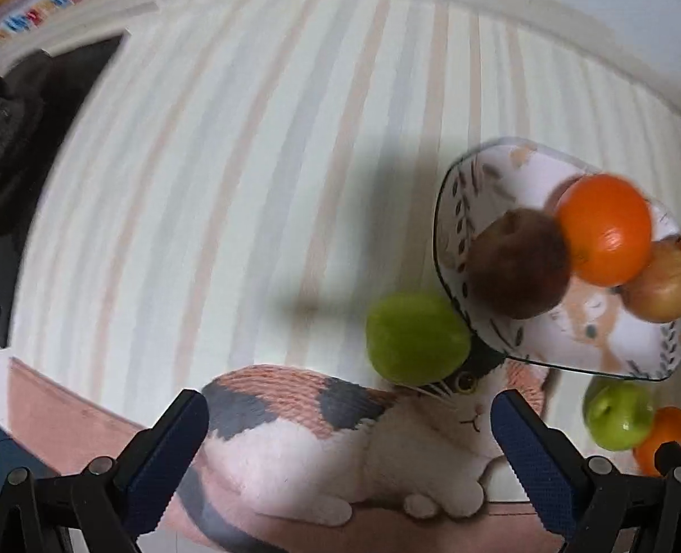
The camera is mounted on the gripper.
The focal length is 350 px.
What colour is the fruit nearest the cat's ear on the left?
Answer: Green
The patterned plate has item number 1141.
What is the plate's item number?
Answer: 1141
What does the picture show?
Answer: A robot gripper is over a striped cloth with a cat design, beside a patterned plate of fruit and some loose fruit.
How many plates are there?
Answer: One
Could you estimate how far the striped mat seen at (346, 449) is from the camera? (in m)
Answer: 0.206 meters
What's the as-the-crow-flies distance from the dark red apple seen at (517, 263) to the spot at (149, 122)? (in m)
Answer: 0.316 meters
